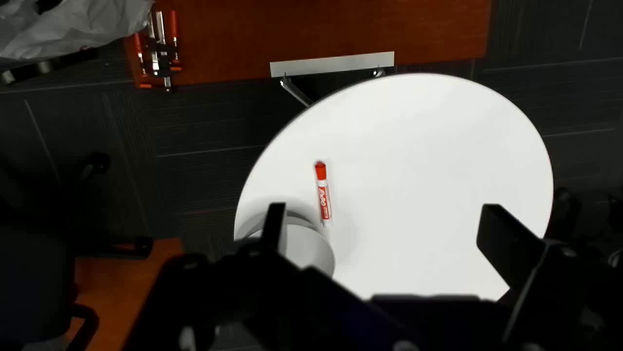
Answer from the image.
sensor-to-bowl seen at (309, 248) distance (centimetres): 63.2
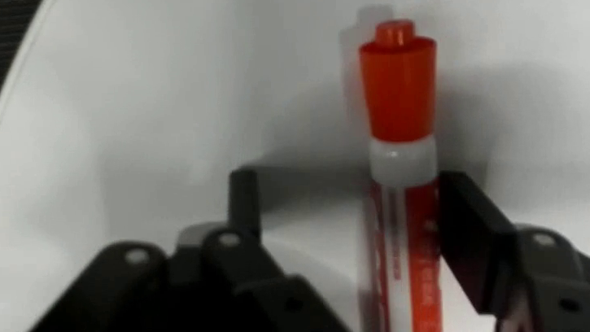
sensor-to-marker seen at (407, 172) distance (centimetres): 15.5
